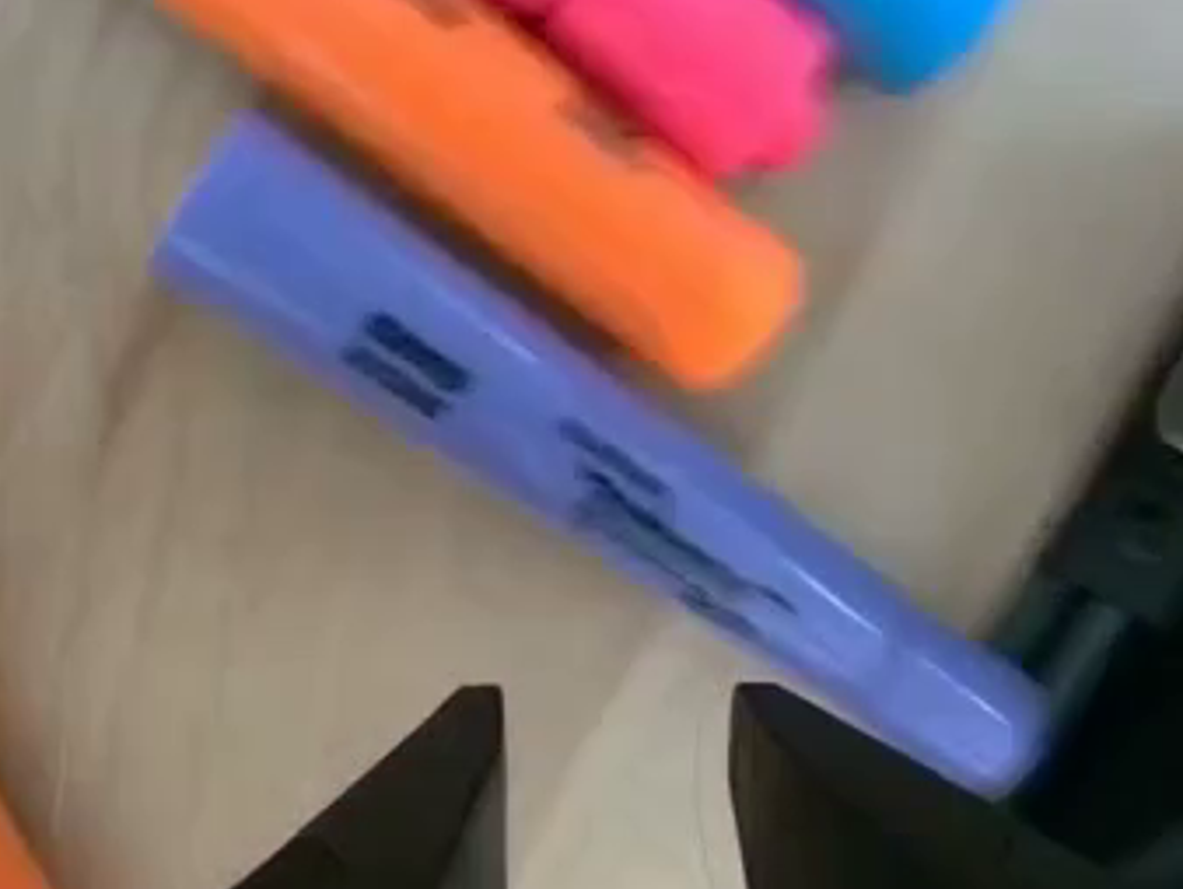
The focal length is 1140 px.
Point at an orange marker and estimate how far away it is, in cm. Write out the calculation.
Pixel: (362, 29)
Edges: (367, 152), (478, 3)
Apparent size = √((478 - 367)² + (152 - 3)²) = 186 px
Actual size ≈ 1.8 cm
Distance from the camera = focal length × actual size / apparent size = 1140 × 1.8 / 186 = 11.0 cm
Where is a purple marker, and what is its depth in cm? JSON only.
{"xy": [285, 250], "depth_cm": 11.3}
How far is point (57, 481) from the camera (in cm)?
12.7
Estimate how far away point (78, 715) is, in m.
0.135
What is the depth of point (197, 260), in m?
0.111
